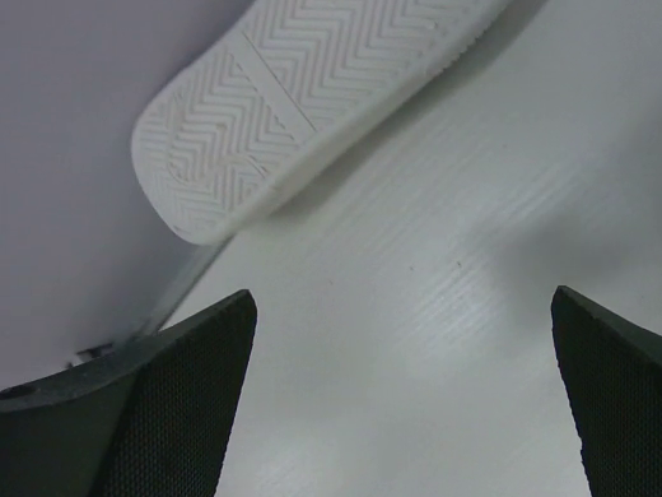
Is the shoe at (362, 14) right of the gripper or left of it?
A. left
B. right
A

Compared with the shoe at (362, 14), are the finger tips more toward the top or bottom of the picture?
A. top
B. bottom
B

